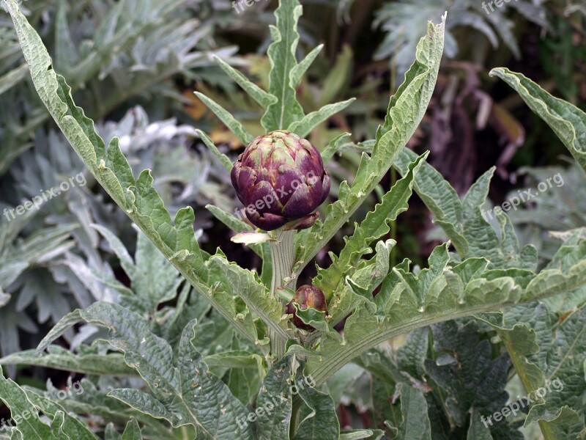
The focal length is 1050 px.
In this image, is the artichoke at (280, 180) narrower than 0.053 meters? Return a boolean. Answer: False
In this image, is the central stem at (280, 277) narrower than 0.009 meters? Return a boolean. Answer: False
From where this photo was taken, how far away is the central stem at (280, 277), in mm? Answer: 1032
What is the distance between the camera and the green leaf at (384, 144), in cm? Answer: 95.1
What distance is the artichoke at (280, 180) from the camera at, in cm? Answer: 93.8
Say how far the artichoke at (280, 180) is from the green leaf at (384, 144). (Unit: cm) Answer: 10.1
